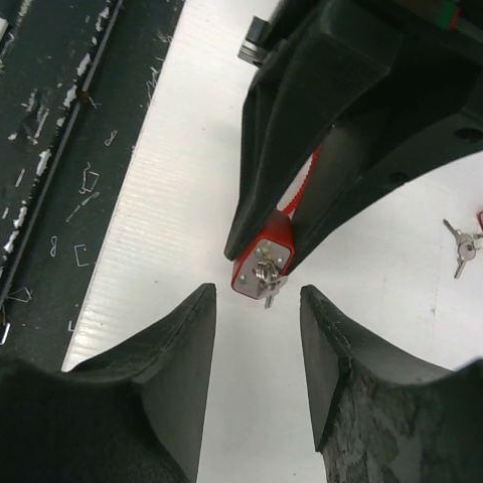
finger-to-lock at (261,261) gap (centimeters)	2.3
